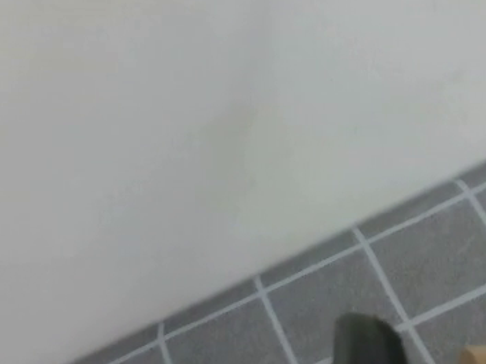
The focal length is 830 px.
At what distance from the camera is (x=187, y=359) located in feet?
1.19

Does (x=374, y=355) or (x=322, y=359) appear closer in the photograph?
(x=374, y=355)

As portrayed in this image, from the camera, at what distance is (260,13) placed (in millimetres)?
301

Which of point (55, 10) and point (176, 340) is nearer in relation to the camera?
point (55, 10)

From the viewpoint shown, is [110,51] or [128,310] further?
[128,310]

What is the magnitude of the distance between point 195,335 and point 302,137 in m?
0.10

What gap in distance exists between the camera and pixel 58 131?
306 millimetres

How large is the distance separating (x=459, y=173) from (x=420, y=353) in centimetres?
9.2

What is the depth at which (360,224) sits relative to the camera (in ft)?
1.24

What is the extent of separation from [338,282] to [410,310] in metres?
0.04

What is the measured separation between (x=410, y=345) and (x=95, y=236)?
0.14 metres

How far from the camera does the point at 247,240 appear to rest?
36.7 centimetres

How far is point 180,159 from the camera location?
0.33m

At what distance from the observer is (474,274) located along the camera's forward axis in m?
0.35

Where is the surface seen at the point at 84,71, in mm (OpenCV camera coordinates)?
(-56, -39, 295)

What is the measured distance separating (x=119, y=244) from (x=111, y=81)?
0.08 m

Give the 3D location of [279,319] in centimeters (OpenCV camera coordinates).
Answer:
(1.6, 6.0, 36.1)

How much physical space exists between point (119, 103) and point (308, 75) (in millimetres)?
74

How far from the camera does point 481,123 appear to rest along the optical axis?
0.37m

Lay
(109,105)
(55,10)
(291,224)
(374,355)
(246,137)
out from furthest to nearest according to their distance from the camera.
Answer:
(291,224) → (246,137) → (109,105) → (55,10) → (374,355)

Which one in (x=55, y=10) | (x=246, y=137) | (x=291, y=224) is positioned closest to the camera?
(x=55, y=10)

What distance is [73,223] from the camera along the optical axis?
0.33m

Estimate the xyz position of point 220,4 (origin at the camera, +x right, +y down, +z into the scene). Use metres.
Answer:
(-0.008, -0.062, 0.295)
